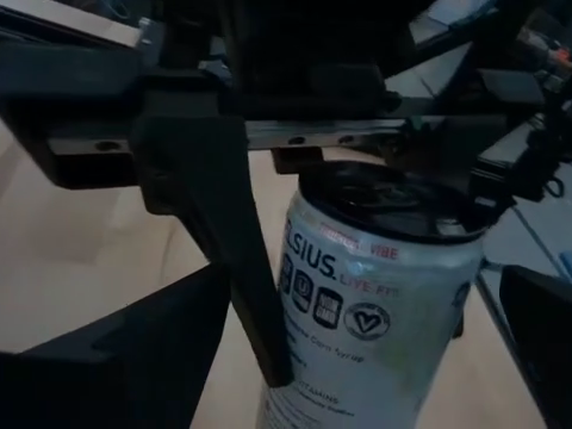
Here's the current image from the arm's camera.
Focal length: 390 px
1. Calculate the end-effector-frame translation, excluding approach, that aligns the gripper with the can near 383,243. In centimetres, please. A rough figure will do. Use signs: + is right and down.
0, -2
